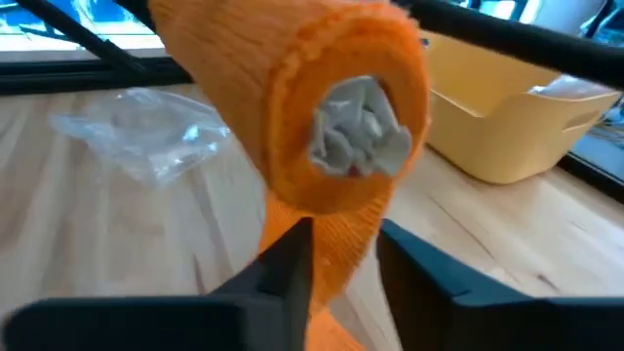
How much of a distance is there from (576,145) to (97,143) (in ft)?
2.040

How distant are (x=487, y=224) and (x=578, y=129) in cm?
16.0

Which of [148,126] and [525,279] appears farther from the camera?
[148,126]

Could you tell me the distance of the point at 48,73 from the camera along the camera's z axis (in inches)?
17.60

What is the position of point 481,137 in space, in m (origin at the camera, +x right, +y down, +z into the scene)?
(0.180, -0.042, 0.348)

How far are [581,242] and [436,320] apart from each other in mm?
350

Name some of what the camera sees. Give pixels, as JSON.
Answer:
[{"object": "strip", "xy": [336, 245]}]

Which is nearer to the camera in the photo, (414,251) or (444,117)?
(414,251)

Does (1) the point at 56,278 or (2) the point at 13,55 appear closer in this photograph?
(1) the point at 56,278

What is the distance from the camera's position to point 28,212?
0.267 meters

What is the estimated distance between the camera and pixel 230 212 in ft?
0.966

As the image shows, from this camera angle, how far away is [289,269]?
69 millimetres

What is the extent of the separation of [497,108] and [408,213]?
5.46 inches

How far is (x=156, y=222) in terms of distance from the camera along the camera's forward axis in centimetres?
27.4

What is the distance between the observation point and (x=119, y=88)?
1.516 feet

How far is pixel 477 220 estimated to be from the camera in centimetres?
32.4

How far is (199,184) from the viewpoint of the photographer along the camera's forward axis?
1.046 ft

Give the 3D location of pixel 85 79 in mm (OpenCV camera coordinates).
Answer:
(-328, -136, 441)
